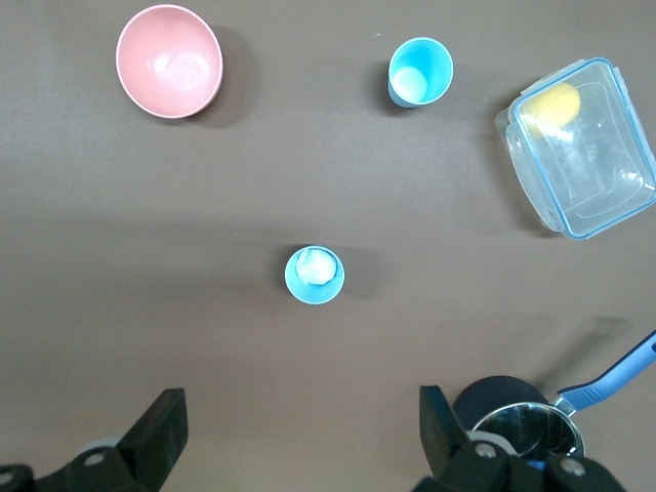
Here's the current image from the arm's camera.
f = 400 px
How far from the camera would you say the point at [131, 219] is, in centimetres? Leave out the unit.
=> 58.0
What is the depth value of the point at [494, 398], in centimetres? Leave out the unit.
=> 55.8
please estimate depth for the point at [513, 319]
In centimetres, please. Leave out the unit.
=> 59.8
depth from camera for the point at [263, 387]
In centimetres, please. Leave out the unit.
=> 62.5
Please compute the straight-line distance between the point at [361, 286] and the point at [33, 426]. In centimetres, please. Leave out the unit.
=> 58.4
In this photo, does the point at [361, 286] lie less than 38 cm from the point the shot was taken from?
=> no
